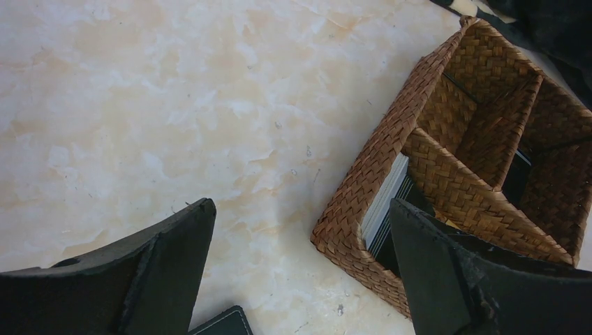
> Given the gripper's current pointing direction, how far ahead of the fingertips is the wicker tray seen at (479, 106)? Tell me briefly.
8.1 in or so.
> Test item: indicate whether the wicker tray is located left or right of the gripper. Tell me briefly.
For the wicker tray, it's right.
